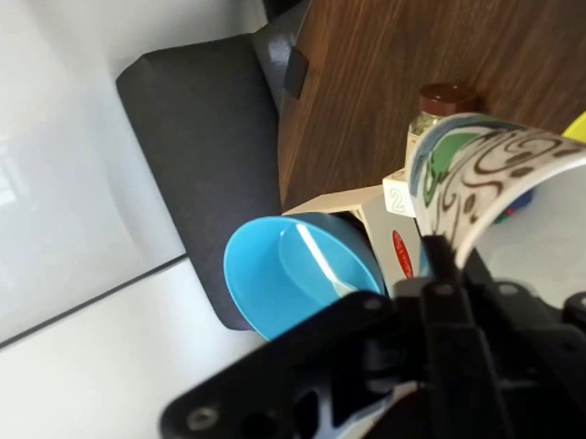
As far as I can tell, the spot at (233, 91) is 1553 mm from the camera.
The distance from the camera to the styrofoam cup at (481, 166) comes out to 169 mm.
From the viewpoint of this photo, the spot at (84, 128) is 1668 mm away.
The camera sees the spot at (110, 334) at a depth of 1721 mm.
